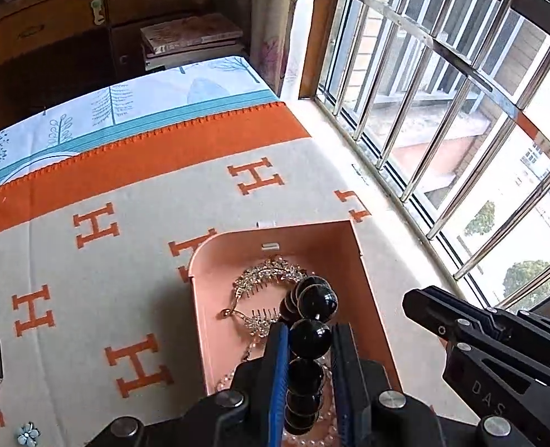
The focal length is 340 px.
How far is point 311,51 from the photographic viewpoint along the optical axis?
913 millimetres

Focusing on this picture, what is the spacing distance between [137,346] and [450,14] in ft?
2.36

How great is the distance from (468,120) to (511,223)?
8.40 inches

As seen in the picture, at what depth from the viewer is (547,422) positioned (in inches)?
2.82

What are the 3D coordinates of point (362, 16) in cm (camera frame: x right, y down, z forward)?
(20.7, -52.7, 73.4)

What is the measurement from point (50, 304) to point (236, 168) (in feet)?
0.77

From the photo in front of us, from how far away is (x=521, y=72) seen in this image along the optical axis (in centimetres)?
41.8

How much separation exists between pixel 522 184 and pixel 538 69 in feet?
0.68

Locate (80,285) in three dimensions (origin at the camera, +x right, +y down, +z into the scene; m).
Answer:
(-0.178, 0.052, 0.273)

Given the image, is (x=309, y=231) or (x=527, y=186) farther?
(x=527, y=186)

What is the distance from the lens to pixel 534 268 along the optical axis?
49.3cm

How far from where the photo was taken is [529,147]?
1.473ft

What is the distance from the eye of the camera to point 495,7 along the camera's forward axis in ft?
1.37

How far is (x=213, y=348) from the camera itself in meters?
0.25

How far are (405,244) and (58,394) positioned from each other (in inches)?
29.07

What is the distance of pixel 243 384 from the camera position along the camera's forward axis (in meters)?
0.09

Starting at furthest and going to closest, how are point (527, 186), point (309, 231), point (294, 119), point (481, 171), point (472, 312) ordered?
1. point (481, 171)
2. point (527, 186)
3. point (294, 119)
4. point (309, 231)
5. point (472, 312)

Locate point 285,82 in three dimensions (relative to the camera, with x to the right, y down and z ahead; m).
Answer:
(0.019, -0.340, 0.777)

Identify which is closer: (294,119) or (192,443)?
(192,443)

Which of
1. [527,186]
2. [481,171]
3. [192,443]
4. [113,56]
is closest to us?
[192,443]

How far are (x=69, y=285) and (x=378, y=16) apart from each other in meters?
0.86

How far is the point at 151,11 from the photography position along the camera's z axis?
0.87 metres

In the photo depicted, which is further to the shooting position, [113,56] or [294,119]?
[113,56]
